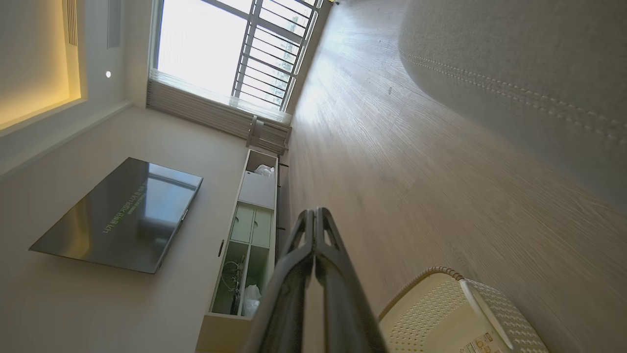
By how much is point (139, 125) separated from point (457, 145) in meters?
3.386

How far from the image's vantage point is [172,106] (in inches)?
125.90

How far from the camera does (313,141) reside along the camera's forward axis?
6.742ft

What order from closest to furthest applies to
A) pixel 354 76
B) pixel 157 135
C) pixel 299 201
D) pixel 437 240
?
pixel 437 240, pixel 354 76, pixel 299 201, pixel 157 135

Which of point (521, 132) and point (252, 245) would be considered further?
point (252, 245)

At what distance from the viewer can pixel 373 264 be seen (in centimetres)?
84.8

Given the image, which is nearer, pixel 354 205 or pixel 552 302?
pixel 552 302

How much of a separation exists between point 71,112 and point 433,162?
338.4 cm

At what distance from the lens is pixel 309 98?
270.0 centimetres

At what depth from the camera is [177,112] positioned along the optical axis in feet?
10.618

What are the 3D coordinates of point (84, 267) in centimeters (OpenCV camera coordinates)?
(-141.1, 56.4, 143.6)

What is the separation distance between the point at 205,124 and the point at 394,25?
289.0cm

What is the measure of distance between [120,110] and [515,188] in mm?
3864

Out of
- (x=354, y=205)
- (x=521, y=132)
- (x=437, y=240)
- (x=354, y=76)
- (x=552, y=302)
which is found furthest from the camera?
(x=354, y=76)

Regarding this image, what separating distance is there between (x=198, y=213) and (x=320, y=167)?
1.203 m

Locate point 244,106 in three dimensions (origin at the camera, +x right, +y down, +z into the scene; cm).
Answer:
(-93.6, -95.6, 332.5)

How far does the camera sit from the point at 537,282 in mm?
394

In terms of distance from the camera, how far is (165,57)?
10.210 ft

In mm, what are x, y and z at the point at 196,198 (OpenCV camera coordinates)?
(-1084, 209, 2246)

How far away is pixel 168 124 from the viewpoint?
122.52 inches

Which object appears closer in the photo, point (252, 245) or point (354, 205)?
point (354, 205)

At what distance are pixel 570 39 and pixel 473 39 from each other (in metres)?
0.091

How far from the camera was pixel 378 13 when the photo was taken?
139.2cm
